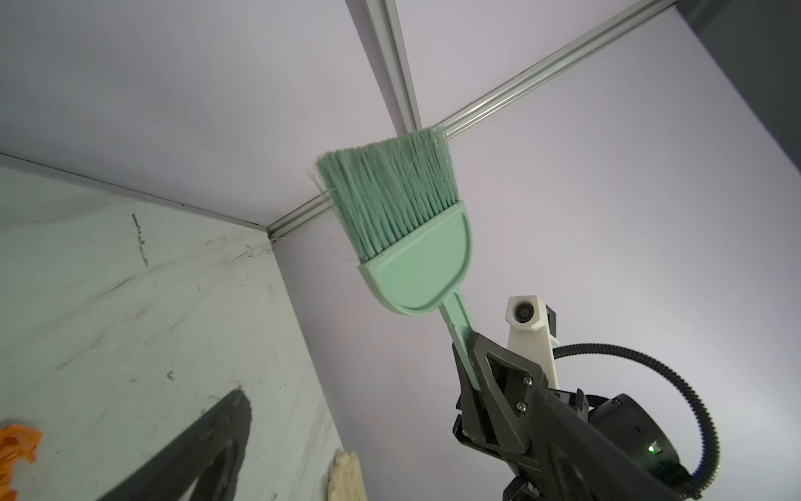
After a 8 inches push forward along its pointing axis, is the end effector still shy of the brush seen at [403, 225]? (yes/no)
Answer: No.
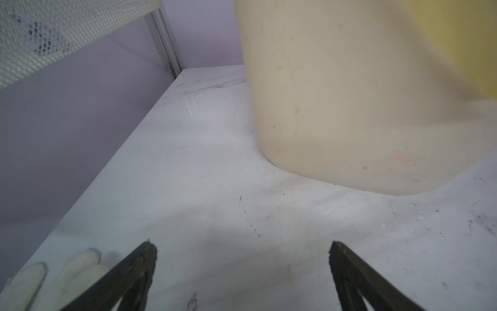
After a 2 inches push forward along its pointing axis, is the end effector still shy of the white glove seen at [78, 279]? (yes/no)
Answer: No.
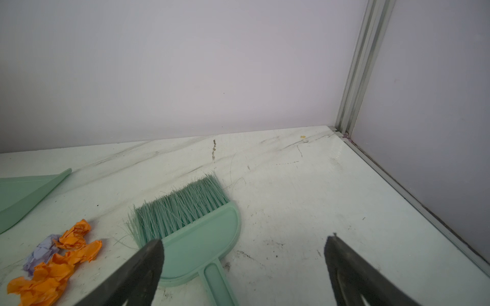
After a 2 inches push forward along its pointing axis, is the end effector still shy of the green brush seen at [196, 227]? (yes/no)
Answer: Yes.
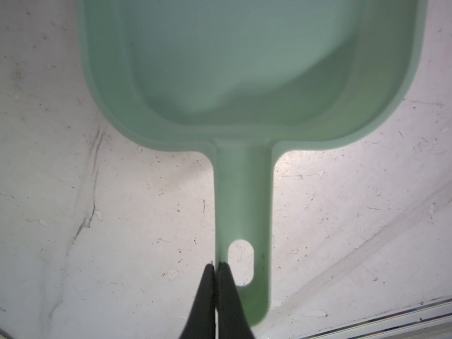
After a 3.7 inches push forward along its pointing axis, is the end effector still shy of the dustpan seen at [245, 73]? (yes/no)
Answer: No.
